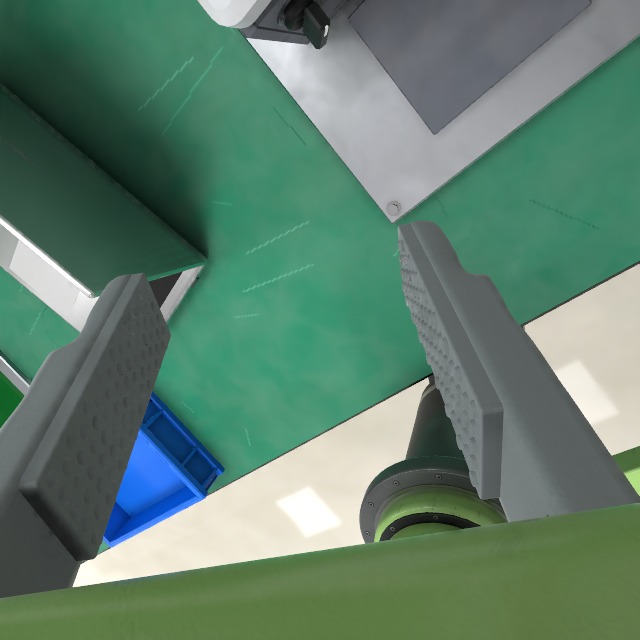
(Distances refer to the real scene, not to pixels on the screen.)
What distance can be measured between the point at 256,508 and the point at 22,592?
6.705ft

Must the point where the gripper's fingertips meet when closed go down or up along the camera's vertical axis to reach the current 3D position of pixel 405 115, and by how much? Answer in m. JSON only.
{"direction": "up", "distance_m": 0.164}

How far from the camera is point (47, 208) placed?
1.310 ft

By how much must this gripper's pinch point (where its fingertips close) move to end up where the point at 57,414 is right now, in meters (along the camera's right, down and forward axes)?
(-0.036, 0.031, -0.054)

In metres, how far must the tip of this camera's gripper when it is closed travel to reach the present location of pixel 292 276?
0.409

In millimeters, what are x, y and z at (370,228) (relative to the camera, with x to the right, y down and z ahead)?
(51, -92, 500)

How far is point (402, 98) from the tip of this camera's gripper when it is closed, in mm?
346

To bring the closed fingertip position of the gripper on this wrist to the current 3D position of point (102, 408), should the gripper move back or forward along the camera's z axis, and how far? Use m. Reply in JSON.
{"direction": "back", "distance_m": 0.044}

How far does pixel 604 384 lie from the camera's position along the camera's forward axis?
1317 mm

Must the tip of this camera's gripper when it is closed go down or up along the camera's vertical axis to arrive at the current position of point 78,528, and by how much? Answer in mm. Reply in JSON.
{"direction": "down", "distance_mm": 50}

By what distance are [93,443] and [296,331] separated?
488 millimetres

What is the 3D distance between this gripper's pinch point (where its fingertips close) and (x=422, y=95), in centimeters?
34.1

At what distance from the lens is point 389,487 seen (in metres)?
0.452

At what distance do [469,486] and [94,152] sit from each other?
52.4 centimetres

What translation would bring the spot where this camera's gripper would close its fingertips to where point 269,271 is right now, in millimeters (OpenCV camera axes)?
(-44, -40, 414)

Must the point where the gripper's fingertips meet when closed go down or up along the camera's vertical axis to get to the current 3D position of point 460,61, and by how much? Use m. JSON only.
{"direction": "up", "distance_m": 0.194}

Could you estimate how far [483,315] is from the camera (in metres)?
0.092

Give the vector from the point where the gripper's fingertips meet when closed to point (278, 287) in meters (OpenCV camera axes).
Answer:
(-0.035, -0.023, 0.419)

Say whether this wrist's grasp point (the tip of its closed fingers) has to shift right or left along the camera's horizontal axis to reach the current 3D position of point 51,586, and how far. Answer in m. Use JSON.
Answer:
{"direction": "left", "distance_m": 0.032}

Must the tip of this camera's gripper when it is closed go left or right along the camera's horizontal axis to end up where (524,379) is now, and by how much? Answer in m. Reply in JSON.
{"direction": "right", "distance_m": 0.043}
